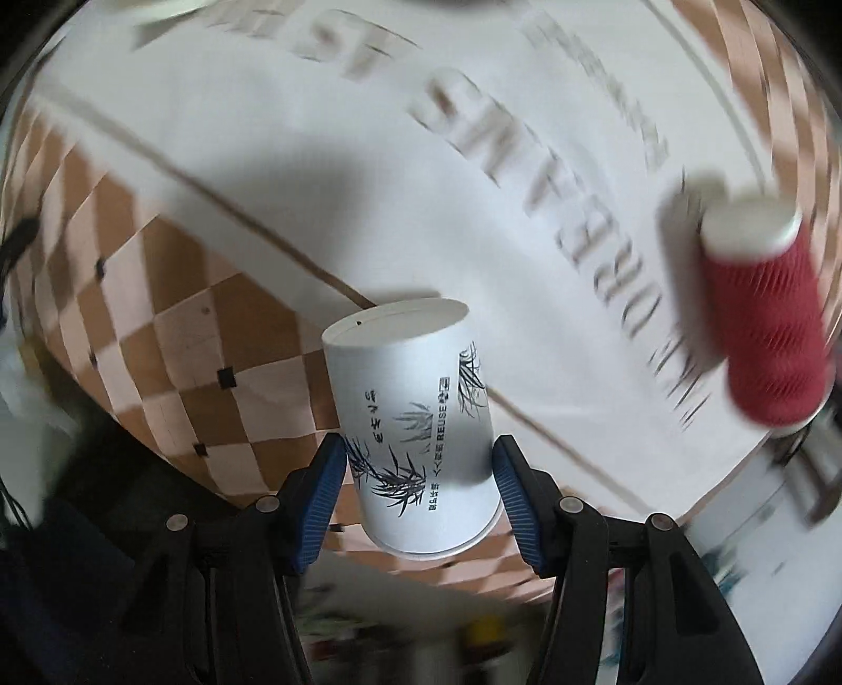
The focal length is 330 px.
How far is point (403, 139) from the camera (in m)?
0.122
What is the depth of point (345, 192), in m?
0.135
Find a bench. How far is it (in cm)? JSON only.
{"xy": [369, 158], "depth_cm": 12.7}
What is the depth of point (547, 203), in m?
0.134
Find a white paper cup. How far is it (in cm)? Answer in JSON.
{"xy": [416, 422], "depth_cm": 10.1}
